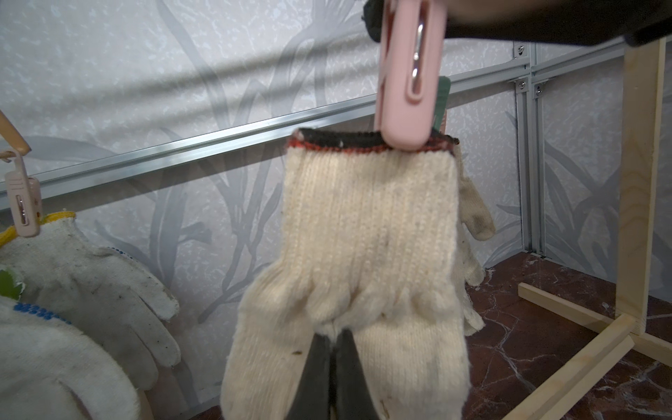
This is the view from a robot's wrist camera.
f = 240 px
What's the camera depth reading for the hanging glove at (364, 237)? (in meters) 0.088m
how far between the surface at (172, 214) and the hanging glove at (364, 237)
(in meters) 0.390m
how far away is the surface at (172, 214) from the camera in this shot
(in meters) 0.372m
